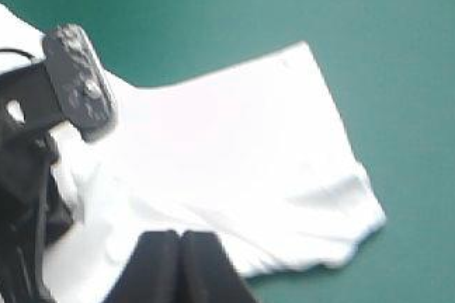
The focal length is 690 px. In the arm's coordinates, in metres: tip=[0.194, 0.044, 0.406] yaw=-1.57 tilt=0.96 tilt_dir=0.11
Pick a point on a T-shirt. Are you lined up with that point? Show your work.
T-shirt: pixel (243, 132)
Going straight down, the gripper lands: below the image
Offset right in the image ≈ 0.003 m
Offset up in the image ≈ 0.223 m
Image right, in the arm's axes = (cos(yaw), sin(yaw)) = (cos(-1.57), sin(-1.57)) = (0.001, -1.000)
Image up, in the arm's axes = (-sin(yaw), cos(yaw)) = (1.000, 0.001)
Move = offset right · image right + offset up · image up = 0.003 · (0.001, -1.000) + 0.223 · (1.000, 0.001) = (0.223, -0.003) m
Target = tip + move = (0.194, 0.044) + (0.223, -0.003) = (0.417, 0.041) m
Length of the move = √(0.223² + (-0.003)²) = 0.223 m
Lined up (within 0.02 m)? 0.223 ≥ 0.02, so no
